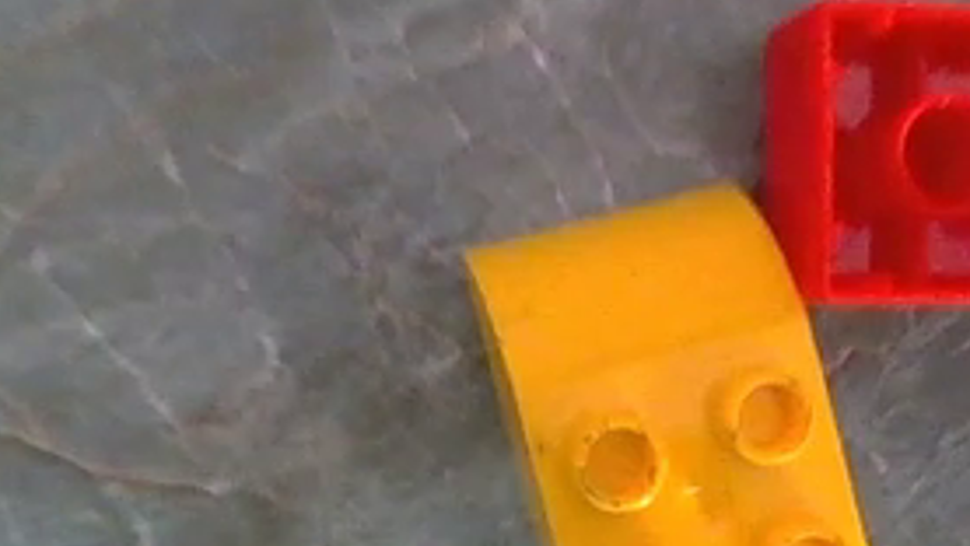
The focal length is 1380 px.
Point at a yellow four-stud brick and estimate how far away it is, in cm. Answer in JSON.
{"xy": [674, 488], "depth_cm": 13.9}
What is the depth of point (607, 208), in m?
0.16
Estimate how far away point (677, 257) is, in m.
0.15
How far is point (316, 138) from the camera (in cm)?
15.3
